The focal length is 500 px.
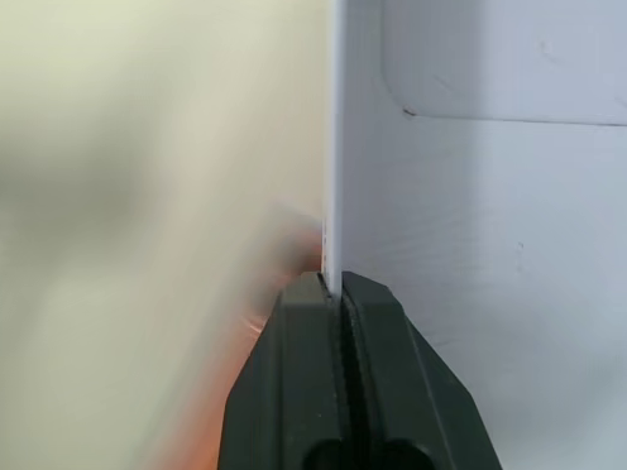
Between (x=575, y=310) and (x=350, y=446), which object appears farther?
(x=575, y=310)

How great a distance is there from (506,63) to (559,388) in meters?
0.08

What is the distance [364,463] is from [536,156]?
8.8 cm

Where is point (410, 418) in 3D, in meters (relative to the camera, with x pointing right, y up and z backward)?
(0.012, -0.023, -0.061)

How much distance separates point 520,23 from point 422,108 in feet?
0.11

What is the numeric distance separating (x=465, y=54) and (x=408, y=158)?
3.0cm

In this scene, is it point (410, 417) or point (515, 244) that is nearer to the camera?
point (410, 417)

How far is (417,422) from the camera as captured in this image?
6.1 centimetres

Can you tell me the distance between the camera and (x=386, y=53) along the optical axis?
0.12 meters

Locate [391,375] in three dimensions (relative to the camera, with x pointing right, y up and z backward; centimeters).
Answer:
(1.0, -1.9, -6.6)

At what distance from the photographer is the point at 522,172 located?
0.12m

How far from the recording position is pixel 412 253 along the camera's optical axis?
111mm

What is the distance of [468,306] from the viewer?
0.11 m

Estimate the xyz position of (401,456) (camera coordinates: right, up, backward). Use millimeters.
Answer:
(10, -26, -59)

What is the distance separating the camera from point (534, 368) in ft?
0.36

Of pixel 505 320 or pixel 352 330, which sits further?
pixel 505 320

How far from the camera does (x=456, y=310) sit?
0.361 ft

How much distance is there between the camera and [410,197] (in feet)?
0.38

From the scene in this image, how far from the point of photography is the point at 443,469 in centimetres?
5.7

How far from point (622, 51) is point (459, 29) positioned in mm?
44
